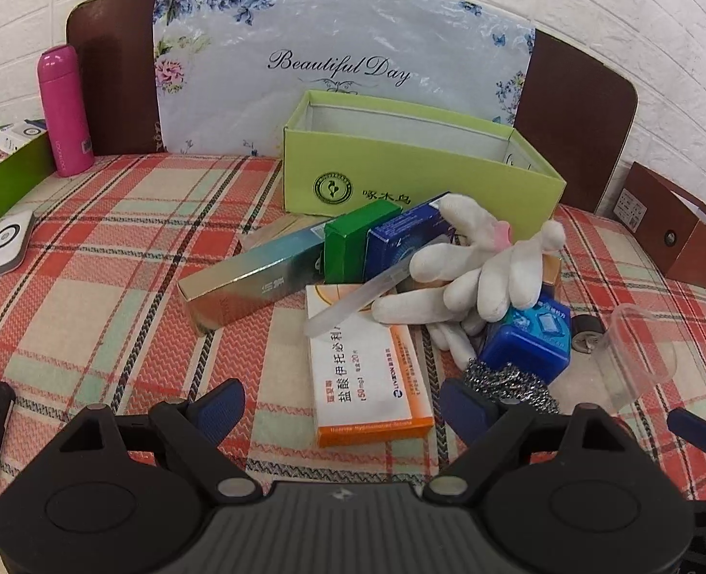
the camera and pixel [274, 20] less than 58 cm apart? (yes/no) Yes
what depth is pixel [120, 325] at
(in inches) 8.8 in
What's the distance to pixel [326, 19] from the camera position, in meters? 0.335 m
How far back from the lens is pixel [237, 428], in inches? 7.4 in
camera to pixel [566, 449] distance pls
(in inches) 2.6 in
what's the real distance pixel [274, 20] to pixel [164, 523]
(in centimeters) 46.1 cm
